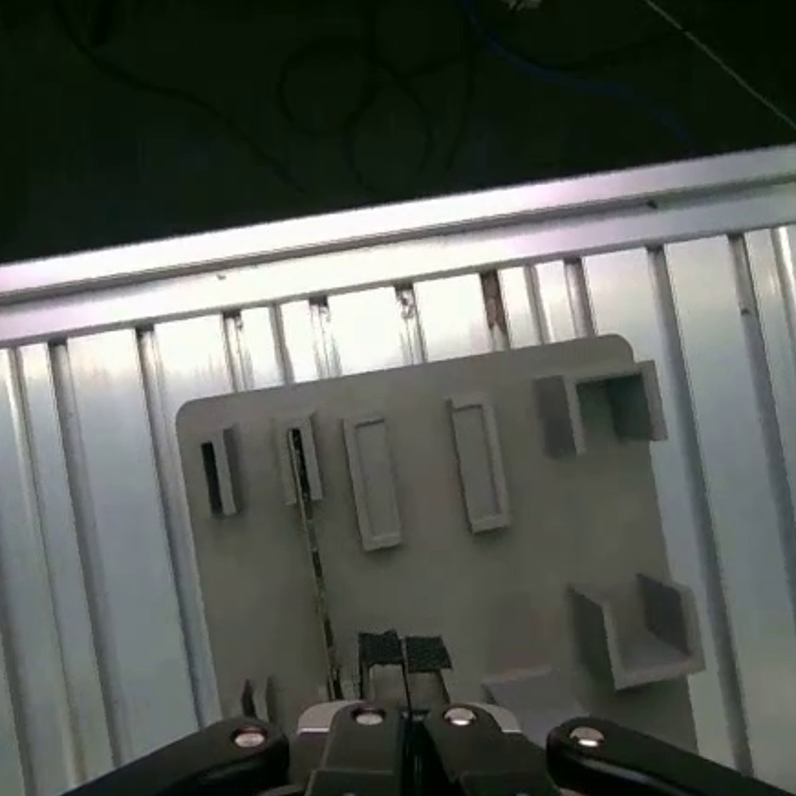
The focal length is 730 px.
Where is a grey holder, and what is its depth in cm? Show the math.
Position in the image: (637, 635)
Endpoints: (578, 641), (695, 619)
Apparent span = √((695 - 578)² + (641 - 619)²) = 119 px
True span ≈ 4.9 cm
Depth = focal length × true span / apparent span = 730 × 4.9 / 119 = 30.1 cm
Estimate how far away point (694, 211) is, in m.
0.34
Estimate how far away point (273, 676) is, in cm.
31.6
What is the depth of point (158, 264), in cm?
32.8
